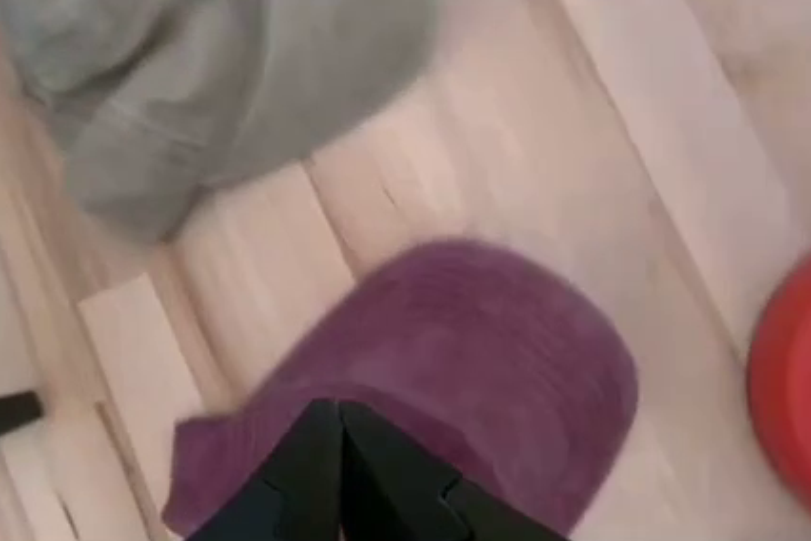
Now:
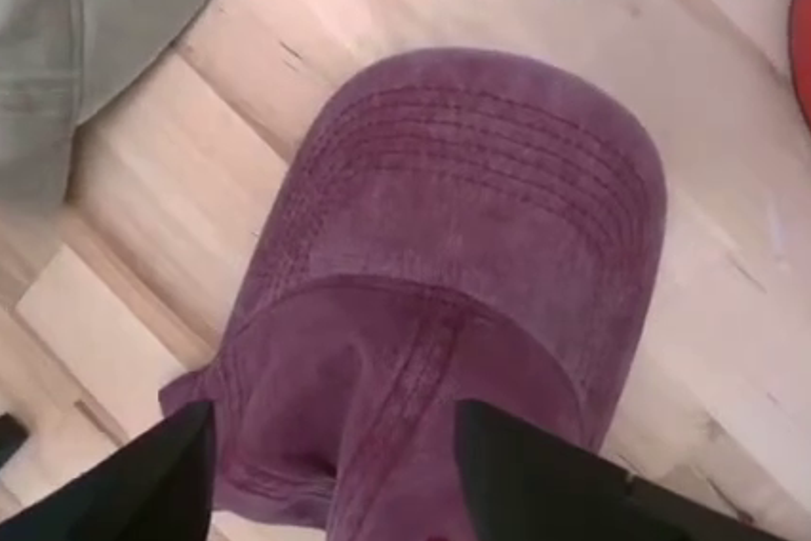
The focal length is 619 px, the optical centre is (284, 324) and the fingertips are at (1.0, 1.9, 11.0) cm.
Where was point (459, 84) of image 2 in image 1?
[514, 282]
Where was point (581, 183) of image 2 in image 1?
[578, 388]
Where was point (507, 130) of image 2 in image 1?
[538, 329]
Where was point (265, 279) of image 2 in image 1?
[309, 365]
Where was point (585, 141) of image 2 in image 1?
[591, 360]
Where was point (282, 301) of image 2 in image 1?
[319, 389]
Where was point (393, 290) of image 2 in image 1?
[410, 414]
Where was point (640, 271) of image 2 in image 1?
[598, 467]
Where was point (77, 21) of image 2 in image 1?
[240, 115]
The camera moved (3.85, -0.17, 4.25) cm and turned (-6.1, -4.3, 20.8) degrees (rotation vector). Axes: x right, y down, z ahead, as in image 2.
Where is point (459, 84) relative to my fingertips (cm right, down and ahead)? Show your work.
Match in image 1: (514, 282)
Lens distortion: small
Without the rotation = (514, 282) rotated by (6.1, 4.3, -20.8) degrees = (529, 122)
Disparity in x = 529 - 459 = 70 px
Pixels from centre = 529 - 284 = 245 px
Depth = (focal length × move right - pixels from centre × move ahead) / disparity = (619 × 3.85 - 245 × 4.25) / 70 = (2383.15 - 1041.25) / 70 = 1341.9 / 70 = 19.2 cm
Right of the camera = (x - centre x) × depth / focal length = (459 - 284) × 19.2 / 619 = 5.4 cm
Down from the camera = (y - centre y) × depth / focal length = (84 - 324) × 19.2 / 619 = -7.4 cm
Offset = (right, down, depth) - fingertips = (5.4, -7.4, 19.2) - (1.0, 1.9, 11.0) = (4.4, -9.3, 8.2) cm
Between the fingers? no
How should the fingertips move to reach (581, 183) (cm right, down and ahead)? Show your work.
Match in image 1: (578, 388)
Lens distortion: small
Without the rotation = (578, 388) rotated by (6.1, 4.3, -20.8) degrees = (629, 203)
Disparity in x = 629 - 581 = 48 px
Pixels from centre = 629 - 284 = 345 px
Depth = (focal length × move right - pixels from centre × move ahead) / disparity = (619 × 3.85 - 345 × 4.25) / 48 = (2383.15 - 1466.25) / 48 = 916.9 / 48 = 19.1 cm
Right of the camera = (x - centre x) × depth / focal length = (581 - 284) × 19.1 / 619 = 9.2 cm
Down from the camera = (y - centre y) × depth / focal length = (183 - 324) × 19.1 / 619 = -4.4 cm
Offset = (right, down, depth) - fingertips = (9.2, -4.4, 19.1) - (1.0, 1.9, 11.0) = (8.2, -6.3, 8.1) cm
Between the fingers? no
